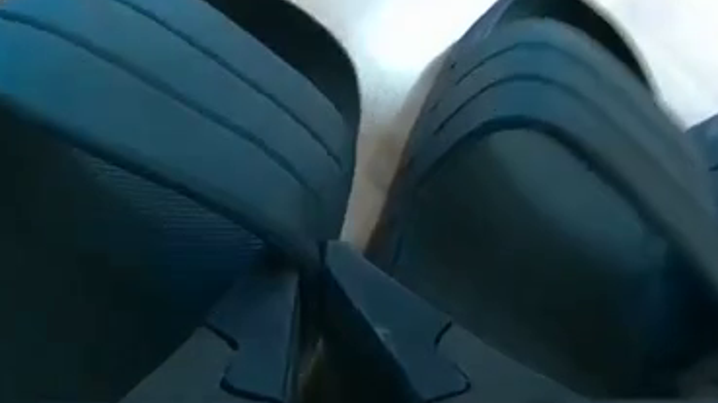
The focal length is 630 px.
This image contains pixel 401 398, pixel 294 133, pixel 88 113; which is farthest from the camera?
pixel 294 133

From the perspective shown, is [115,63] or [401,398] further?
[115,63]

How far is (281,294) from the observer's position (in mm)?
82

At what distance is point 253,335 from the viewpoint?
0.070m

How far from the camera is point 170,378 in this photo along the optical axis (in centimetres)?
6.0

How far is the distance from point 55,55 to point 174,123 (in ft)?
0.076

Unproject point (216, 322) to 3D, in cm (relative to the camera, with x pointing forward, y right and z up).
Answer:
(7.3, -1.7, -1.4)

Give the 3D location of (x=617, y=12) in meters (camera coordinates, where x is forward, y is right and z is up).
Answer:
(0.330, 0.127, 0.094)

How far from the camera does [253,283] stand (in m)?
0.085

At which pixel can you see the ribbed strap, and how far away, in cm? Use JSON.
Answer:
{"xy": [109, 86], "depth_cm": 10.1}

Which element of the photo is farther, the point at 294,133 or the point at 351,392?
the point at 294,133

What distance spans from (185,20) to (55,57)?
2.9cm

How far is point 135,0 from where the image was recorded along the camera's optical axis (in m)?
0.115

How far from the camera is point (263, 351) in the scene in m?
0.067

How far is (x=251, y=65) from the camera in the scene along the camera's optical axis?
0.123 m

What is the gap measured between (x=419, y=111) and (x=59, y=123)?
155 mm

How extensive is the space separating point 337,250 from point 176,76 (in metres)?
0.042

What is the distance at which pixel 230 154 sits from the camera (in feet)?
0.347
